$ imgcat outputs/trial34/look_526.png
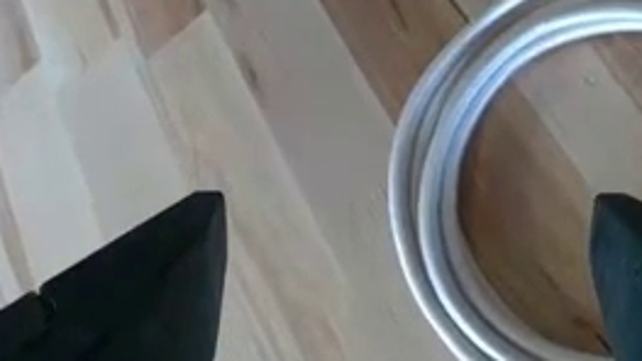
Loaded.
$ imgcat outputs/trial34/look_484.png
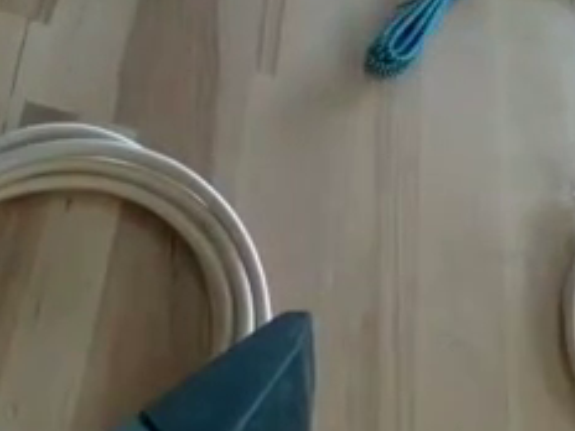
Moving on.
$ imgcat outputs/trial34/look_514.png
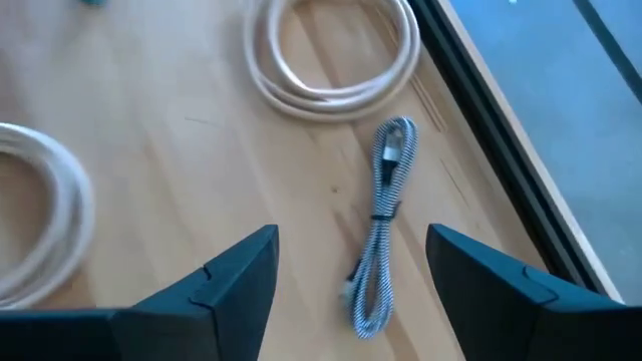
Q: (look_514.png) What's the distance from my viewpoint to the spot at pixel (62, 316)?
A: 35 mm.
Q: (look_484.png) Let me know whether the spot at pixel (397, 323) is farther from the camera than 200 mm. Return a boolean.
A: True
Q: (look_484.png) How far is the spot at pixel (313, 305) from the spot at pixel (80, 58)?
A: 146 mm.
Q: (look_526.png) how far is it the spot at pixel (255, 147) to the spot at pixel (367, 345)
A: 90 mm.
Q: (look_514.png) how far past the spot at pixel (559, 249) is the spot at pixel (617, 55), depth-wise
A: 1054 mm.
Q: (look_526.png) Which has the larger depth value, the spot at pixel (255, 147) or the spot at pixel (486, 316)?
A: The spot at pixel (255, 147).
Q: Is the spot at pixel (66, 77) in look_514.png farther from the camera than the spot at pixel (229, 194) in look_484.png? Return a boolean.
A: False
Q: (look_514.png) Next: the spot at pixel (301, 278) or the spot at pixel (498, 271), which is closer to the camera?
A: The spot at pixel (498, 271).
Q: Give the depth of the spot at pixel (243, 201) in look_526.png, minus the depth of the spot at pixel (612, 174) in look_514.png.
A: -859 mm.
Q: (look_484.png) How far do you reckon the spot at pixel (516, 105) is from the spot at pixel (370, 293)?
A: 153 mm.
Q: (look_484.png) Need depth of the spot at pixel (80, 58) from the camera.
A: 357 mm.
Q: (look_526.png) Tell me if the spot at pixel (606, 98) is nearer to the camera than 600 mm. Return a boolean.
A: True
